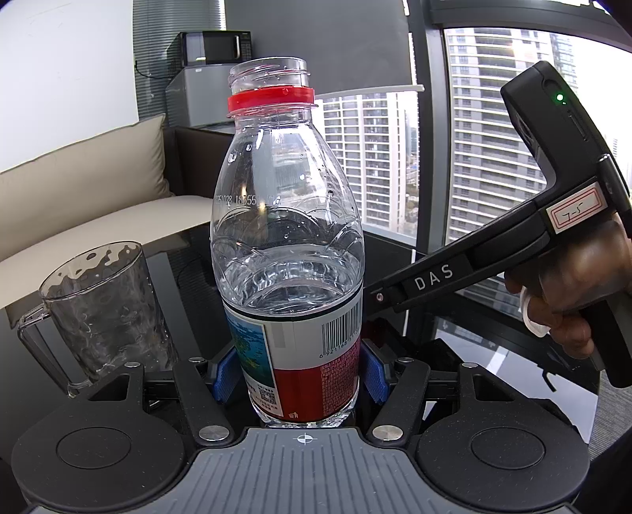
What is the depth value of point (277, 465)? Tell me briefly. I'd say 5.3 cm.
Give me the depth of point (170, 287). Tell me briefly. Point (170, 287) sits about 36.0 cm away.
Distance from point (87, 172) to point (66, 381)? Tell me briefly. Around 115.1 cm.
What's the distance between point (277, 465) and point (232, 240)? Tell me briefly. Approximately 7.6 cm.
Which of point (232, 240) and point (66, 381) is at the greater distance from the camera? Tell me briefly. The farther one is point (66, 381).
Check if point (431, 191) is closer to camera than point (252, 71). Yes or no? no
